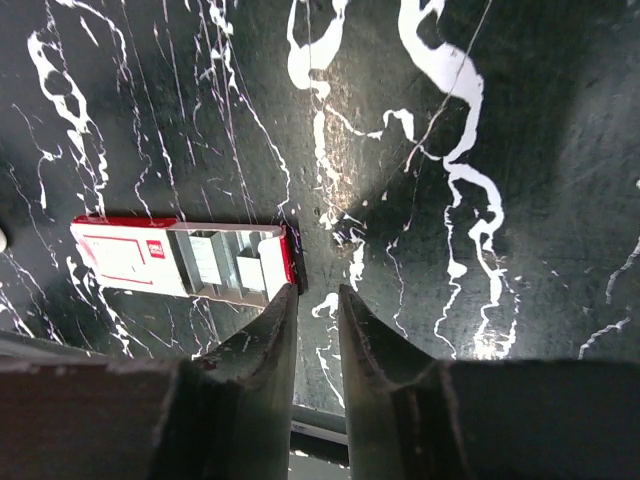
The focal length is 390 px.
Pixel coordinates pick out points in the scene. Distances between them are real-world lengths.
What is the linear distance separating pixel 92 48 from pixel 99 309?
16.5 cm

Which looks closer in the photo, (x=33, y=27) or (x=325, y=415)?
(x=33, y=27)

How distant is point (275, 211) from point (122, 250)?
91 mm

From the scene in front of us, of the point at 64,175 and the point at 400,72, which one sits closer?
the point at 400,72

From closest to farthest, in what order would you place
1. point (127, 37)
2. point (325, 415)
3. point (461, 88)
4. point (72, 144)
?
1. point (461, 88)
2. point (127, 37)
3. point (72, 144)
4. point (325, 415)

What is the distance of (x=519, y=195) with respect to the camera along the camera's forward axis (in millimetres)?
129

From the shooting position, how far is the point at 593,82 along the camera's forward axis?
10.8 cm

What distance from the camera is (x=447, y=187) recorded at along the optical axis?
0.447 feet

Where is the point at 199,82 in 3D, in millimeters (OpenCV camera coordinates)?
(-49, -63, 152)

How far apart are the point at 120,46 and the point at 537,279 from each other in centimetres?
18.6

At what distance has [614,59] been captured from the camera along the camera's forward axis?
10.4cm

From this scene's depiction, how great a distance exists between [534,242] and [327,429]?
16.2 cm

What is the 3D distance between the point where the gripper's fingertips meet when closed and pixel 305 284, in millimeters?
33

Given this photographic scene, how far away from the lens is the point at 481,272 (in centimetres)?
14.7

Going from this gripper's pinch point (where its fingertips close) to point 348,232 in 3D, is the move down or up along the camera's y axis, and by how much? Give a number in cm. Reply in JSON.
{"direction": "up", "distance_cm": 2.4}

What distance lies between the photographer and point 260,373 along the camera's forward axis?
68mm

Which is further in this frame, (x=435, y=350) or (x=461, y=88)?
(x=435, y=350)

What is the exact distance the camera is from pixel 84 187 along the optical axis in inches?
8.10

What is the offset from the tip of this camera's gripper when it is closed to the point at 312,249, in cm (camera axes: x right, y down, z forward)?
(-0.3, -1.7, 2.1)

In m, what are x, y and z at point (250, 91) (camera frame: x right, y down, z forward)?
(-0.028, -0.057, 0.146)

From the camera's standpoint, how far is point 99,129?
0.599 ft

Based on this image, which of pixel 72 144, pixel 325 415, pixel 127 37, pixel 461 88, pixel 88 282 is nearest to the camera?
pixel 461 88

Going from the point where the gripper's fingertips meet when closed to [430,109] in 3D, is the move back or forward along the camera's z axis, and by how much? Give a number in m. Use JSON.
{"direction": "back", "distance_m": 0.023}

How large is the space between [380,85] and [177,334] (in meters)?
0.187

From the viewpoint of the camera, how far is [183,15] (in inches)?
5.59

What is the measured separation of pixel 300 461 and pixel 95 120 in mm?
230

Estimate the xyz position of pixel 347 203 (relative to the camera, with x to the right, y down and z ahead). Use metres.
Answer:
(0.009, -0.016, 0.154)
